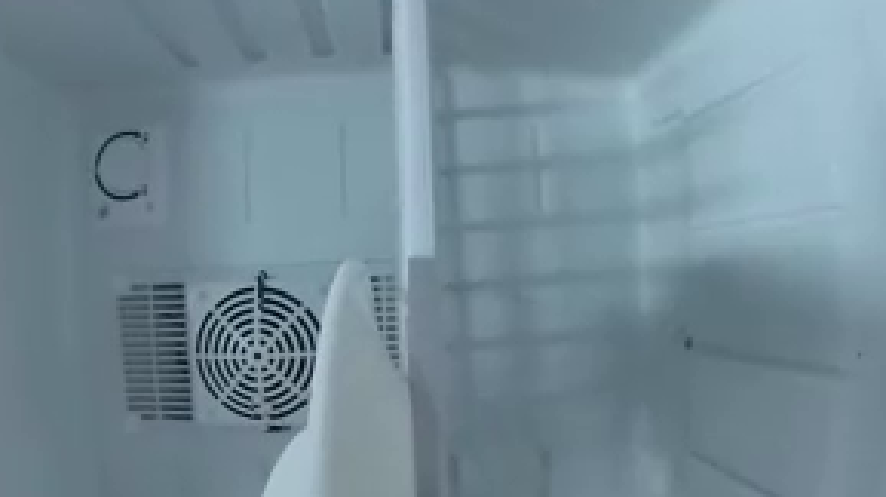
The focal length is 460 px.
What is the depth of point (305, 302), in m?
0.265
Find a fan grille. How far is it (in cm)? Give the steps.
Location: (259, 335)
Endpoints: (257, 277), (257, 421)
Apparent size = 421 − 277 = 144 px
Real size ≈ 8.6 cm
Distance from the camera = focal length × real size ÷ apparent size = 460 × 8.6 ÷ 144 = 27.5 cm
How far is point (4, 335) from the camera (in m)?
0.207
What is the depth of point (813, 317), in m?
0.154
